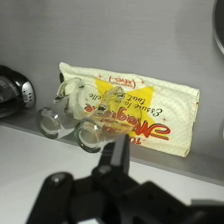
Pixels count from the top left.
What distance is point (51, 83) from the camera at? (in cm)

108.4

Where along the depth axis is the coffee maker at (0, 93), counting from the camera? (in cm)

113.6

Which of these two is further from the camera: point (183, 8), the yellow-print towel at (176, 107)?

yellow-print towel at (176, 107)

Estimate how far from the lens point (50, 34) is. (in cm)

96.2

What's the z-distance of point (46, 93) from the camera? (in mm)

1126

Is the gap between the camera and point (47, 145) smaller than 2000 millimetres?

yes

